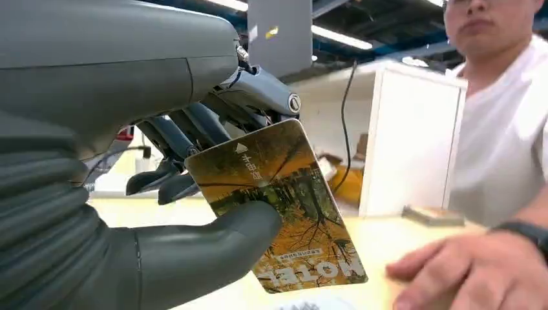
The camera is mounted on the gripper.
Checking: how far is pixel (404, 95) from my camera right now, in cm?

47.4

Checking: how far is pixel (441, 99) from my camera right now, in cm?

50.5

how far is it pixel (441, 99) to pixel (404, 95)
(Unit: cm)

8.8

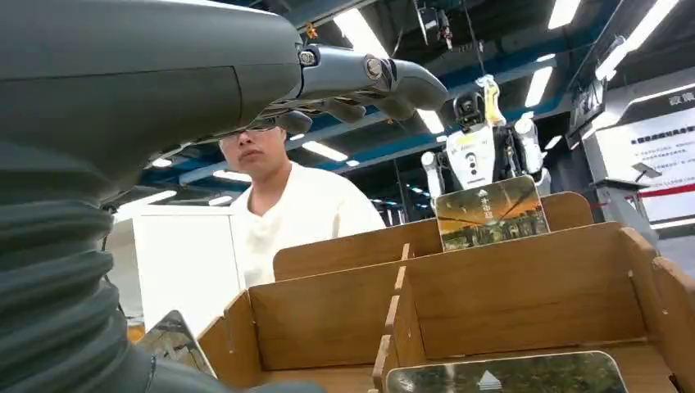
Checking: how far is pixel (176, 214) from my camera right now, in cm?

57.7

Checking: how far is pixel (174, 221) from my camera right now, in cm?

57.1

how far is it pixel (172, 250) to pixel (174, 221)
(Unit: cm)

4.7

